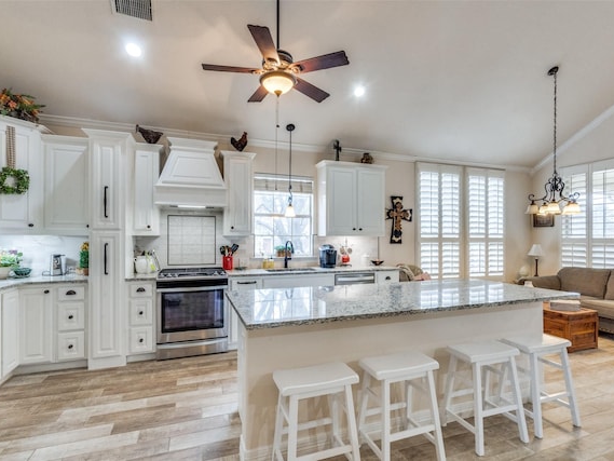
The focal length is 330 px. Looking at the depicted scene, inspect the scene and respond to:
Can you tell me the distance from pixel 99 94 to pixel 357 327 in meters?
3.84

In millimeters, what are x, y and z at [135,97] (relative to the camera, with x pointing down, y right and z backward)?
(-1553, -2000, -3935)

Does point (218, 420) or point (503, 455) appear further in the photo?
point (218, 420)

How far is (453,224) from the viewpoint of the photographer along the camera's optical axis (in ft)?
19.5

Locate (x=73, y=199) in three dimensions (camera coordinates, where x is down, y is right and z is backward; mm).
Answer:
(-353, -2624, -3820)

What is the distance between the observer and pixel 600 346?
4125mm

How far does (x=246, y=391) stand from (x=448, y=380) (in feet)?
4.77

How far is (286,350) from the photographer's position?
6.88ft

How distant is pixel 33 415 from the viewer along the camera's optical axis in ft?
8.87

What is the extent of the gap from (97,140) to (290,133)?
7.83 feet

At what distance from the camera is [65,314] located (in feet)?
11.8

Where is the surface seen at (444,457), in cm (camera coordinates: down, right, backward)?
(135, 82, -195)

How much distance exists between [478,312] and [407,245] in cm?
318

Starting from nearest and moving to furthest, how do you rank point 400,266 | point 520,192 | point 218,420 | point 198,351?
point 218,420
point 198,351
point 400,266
point 520,192

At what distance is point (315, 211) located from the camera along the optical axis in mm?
5162

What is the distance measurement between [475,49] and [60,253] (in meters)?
5.45

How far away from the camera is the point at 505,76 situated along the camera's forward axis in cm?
416

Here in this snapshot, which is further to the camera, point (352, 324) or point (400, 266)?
point (400, 266)

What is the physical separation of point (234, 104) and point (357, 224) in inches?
93.7

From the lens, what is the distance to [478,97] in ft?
14.7

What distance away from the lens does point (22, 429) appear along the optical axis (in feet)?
8.25

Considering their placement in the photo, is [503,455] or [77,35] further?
[77,35]

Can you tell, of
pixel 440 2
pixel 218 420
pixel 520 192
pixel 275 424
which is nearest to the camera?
pixel 275 424
